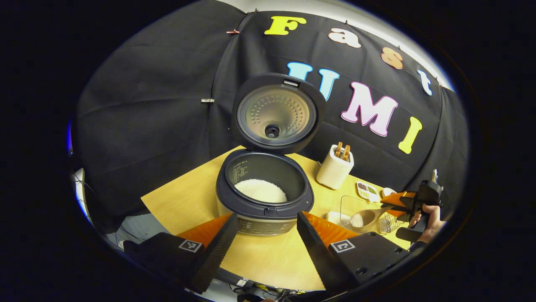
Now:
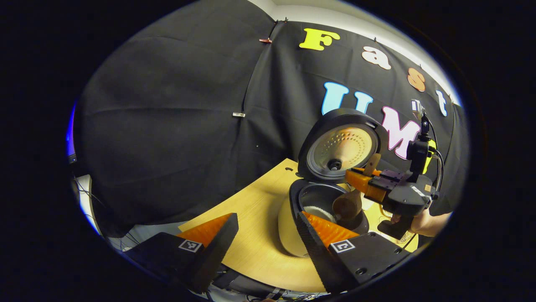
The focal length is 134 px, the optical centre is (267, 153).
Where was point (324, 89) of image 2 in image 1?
[287, 68]
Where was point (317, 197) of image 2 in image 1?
[262, 167]
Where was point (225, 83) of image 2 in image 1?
[192, 74]
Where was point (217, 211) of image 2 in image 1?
[175, 183]
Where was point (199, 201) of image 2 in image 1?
hidden
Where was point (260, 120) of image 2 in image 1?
[229, 103]
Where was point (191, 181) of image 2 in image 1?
[168, 166]
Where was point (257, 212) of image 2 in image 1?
[210, 184]
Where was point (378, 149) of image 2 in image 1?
[317, 111]
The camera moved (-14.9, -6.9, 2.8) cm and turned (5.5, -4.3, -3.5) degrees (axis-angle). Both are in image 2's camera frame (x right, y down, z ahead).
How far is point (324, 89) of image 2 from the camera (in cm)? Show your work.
Same point in image 1: (287, 68)
Lens distortion: too large to triangulate
Depth by eye ≈ 72.8 cm
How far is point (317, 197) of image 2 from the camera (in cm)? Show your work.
Same point in image 1: (262, 167)
Lens distortion: too large to triangulate
Depth by eye ≈ 38.7 cm
